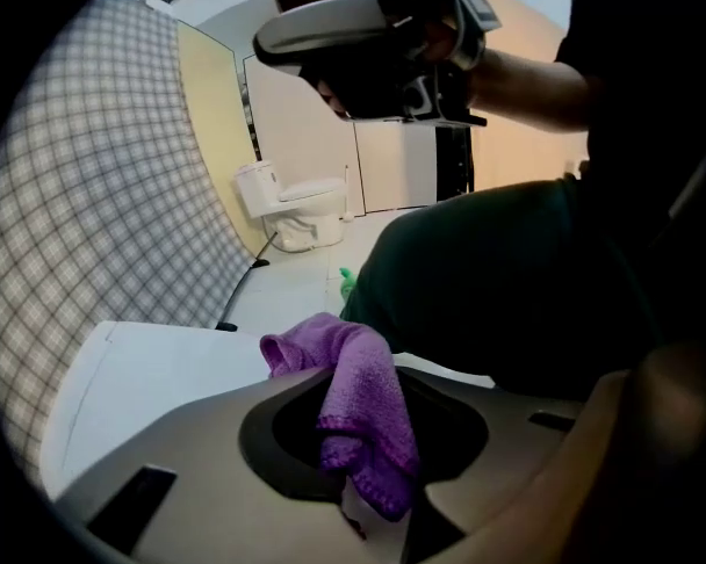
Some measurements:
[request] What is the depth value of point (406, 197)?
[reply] 5.3 feet
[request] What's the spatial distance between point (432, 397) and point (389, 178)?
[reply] 5.9 feet
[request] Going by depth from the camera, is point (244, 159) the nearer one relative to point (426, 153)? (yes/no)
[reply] Yes
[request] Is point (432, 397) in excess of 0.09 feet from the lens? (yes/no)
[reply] Yes
